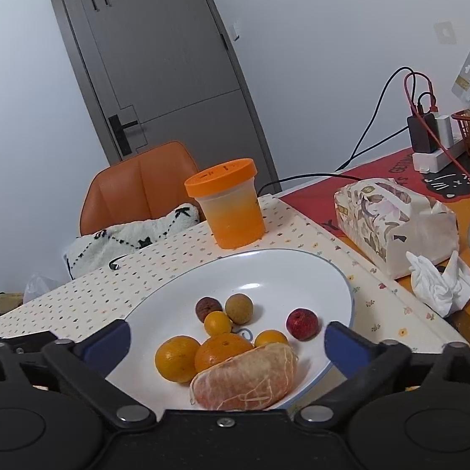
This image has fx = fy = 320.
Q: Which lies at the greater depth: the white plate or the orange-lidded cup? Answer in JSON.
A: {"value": "orange-lidded cup"}
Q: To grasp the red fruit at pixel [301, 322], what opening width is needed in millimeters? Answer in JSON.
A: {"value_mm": 23}
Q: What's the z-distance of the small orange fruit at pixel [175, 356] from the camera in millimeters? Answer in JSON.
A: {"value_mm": 214}
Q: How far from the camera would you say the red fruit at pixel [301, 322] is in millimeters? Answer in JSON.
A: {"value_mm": 218}
